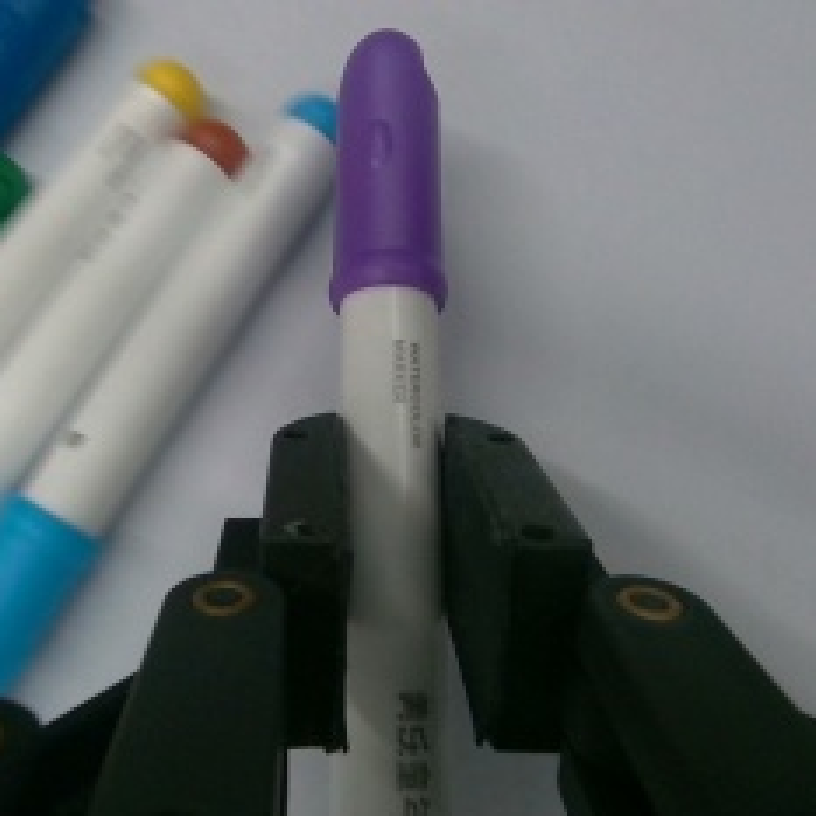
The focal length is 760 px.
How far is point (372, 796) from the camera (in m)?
0.082
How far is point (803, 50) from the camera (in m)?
0.152
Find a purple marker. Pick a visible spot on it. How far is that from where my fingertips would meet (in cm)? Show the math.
Where the fingertips would meet: pixel (374, 465), depth ≈ 11.2 cm
Purple marker: pixel (390, 264), depth ≈ 10.1 cm
Ahead = object depth − fingertip depth = 10.1 − 11.2 = -1.1 cm
Right of the fingertips ≈ 0.1 cm
Down from the fingertips ≈ -2.7 cm
Straight-line distance = √(ahead² + right² + down²) = √((-1.1)² + 0.1² + (-2.7)²) = 2.9 cm
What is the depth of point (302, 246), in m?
0.147
